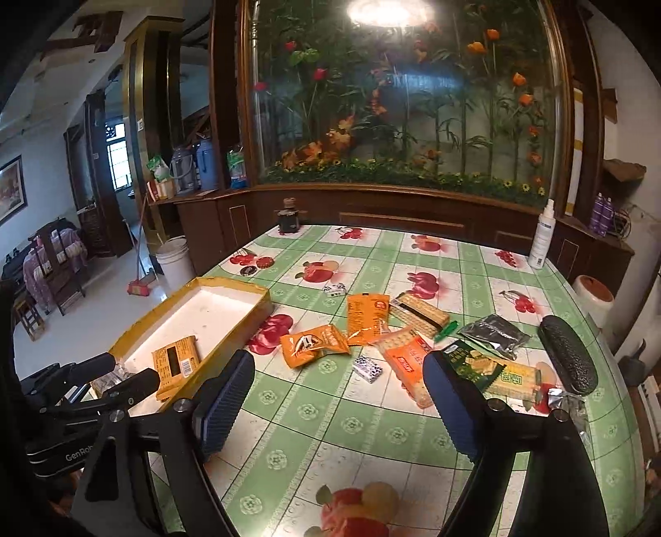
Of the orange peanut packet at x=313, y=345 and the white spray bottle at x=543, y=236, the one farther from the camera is the white spray bottle.
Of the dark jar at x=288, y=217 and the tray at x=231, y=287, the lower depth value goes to the tray.
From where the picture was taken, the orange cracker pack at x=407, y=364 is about 277 mm away.
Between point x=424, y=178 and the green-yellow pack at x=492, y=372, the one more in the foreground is the green-yellow pack at x=492, y=372.
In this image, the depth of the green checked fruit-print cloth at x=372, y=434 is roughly 228 mm.
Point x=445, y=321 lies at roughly 339 mm from the camera.
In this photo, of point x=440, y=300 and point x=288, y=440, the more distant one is point x=440, y=300.
